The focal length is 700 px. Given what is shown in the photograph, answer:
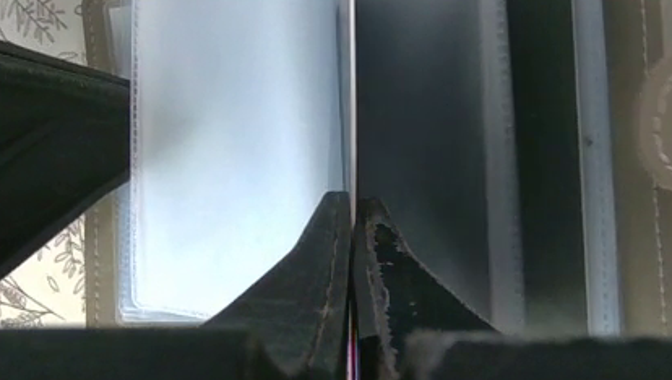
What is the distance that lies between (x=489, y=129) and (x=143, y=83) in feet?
0.290

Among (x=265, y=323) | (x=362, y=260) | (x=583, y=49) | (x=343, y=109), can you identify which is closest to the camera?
(x=265, y=323)

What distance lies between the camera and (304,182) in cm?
18.0

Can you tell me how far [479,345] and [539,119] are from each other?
0.450 ft

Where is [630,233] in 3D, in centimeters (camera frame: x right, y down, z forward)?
(6.8, 1.0, 16.1)

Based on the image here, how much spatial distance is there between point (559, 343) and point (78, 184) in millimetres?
160

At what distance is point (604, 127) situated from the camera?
0.158 metres

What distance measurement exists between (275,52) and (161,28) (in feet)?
0.099

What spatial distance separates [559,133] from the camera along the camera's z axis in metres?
0.162

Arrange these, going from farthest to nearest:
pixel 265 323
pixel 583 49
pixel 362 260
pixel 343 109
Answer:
pixel 343 109 > pixel 583 49 > pixel 362 260 > pixel 265 323

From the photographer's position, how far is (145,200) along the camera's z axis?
0.610ft

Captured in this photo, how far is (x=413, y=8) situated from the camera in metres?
0.168

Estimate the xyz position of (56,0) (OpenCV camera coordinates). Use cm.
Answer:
(-8.6, -5.8, 21.4)

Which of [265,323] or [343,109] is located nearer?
[265,323]

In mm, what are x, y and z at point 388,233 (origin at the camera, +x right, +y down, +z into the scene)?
(9, 7, 119)

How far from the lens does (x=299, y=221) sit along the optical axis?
0.181 meters

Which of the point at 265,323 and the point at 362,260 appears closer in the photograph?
the point at 265,323

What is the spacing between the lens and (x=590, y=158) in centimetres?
16.0

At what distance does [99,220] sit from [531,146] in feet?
0.434

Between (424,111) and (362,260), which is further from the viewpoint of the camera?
(424,111)

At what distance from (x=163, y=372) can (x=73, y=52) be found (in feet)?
0.661

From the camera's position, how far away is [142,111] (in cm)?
18.1

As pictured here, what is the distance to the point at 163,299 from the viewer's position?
19.0cm
